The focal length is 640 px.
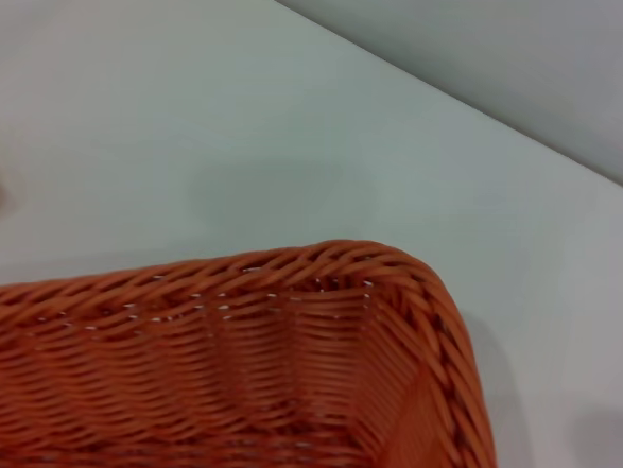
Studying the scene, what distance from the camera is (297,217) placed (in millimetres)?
331

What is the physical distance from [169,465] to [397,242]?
0.485 ft

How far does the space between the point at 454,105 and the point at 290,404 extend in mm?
195

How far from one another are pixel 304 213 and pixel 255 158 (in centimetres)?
4.4

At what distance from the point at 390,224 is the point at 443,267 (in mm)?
34

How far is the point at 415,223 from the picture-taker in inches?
12.95

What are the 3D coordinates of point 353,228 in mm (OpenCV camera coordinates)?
(22, -3, 327)

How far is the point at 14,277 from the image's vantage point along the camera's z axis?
0.314 m

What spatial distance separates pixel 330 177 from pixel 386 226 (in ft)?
0.136

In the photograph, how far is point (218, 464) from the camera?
26.5 centimetres

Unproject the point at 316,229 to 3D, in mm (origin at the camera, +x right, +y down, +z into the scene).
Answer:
(3, -2, 326)

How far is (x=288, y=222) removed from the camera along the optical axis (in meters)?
0.329

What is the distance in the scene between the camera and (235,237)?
12.77 inches

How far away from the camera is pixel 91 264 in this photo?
1.041ft

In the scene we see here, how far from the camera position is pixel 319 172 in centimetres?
34.4

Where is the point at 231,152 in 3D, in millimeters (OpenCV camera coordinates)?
(-43, -45, 349)

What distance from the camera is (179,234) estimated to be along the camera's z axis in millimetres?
326
